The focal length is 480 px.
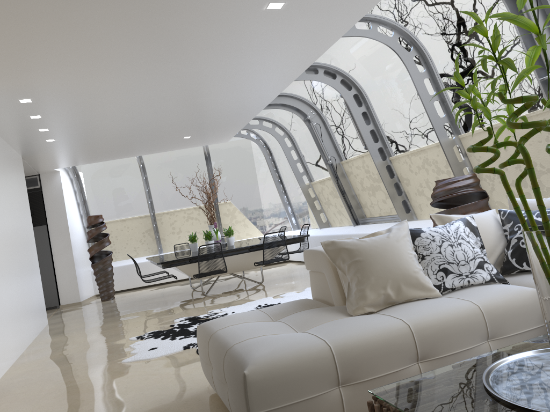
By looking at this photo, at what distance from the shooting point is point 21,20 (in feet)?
11.7

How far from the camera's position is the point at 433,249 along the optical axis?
306cm

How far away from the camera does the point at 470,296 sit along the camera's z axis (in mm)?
2771

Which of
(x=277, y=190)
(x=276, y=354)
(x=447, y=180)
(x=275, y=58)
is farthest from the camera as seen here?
(x=277, y=190)

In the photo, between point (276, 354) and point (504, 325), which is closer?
point (276, 354)

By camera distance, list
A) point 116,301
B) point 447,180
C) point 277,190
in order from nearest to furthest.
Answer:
point 447,180
point 116,301
point 277,190

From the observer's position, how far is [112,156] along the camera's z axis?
9655 mm

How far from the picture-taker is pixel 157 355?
4.59 m

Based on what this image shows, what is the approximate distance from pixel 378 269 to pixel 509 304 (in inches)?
29.3

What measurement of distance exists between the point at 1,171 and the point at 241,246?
357 cm

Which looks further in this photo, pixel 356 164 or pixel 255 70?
pixel 356 164

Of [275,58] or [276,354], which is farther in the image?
[275,58]

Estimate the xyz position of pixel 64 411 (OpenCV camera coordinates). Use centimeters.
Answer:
(-152, 149, 344)

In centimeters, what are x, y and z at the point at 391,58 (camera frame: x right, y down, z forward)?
(152, -192, 622)

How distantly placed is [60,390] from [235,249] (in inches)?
146

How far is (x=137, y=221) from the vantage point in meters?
11.5

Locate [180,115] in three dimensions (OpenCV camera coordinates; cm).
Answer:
(-143, -138, 721)

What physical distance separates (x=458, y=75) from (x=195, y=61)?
383 cm

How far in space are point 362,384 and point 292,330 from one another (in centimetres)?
59

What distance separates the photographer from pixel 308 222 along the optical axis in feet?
37.6

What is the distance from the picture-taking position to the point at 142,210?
11550mm

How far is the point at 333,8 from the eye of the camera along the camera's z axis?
170 inches

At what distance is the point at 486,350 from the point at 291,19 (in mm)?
3231
